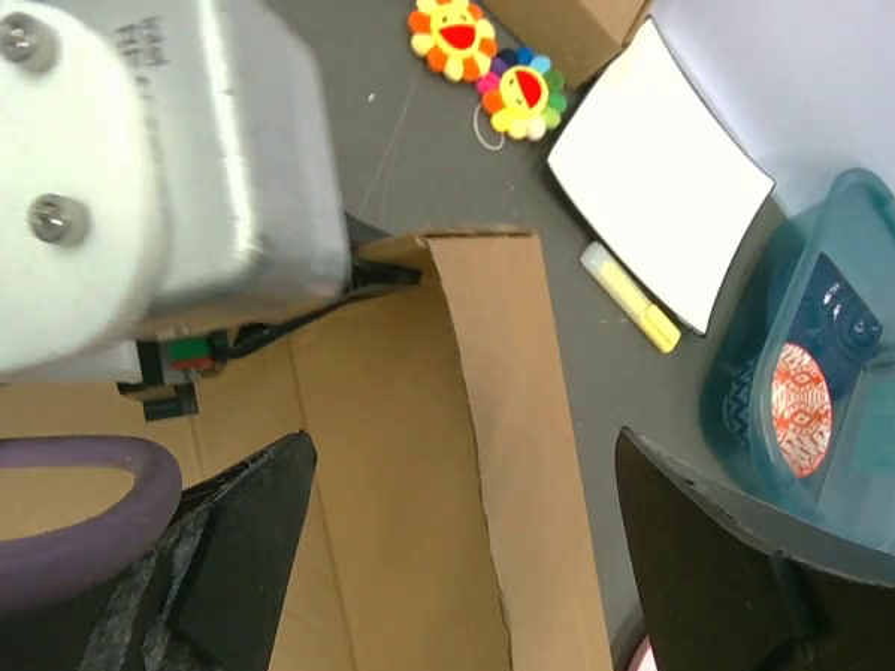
In the gripper's forward direction, the gap from the tips to the flower toy seen at (453, 36) measures 14.6in.
The distance separating the box seen at (583, 33) from the fingertips is 16.4in.
For the fingers to line up with the flower toy seen at (453, 36), the hand should shift 0.5in to the left.
